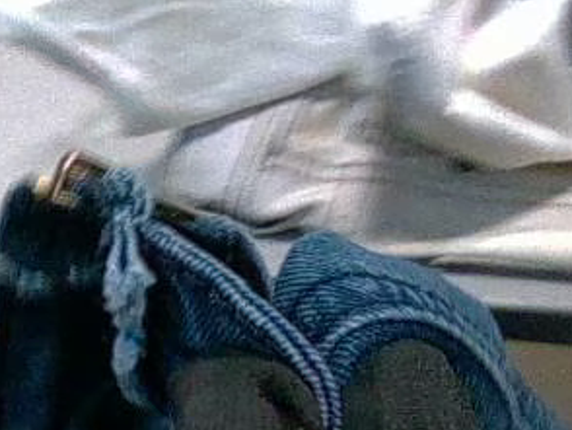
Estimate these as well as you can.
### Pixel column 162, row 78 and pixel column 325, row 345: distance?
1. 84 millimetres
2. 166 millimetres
2

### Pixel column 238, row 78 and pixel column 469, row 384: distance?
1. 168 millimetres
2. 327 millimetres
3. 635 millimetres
1

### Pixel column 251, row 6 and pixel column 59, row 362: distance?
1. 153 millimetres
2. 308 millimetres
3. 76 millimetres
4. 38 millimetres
1

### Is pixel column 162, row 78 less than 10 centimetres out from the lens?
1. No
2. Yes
1

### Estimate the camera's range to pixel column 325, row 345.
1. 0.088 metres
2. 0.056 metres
1

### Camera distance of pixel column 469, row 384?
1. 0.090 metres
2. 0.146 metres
1

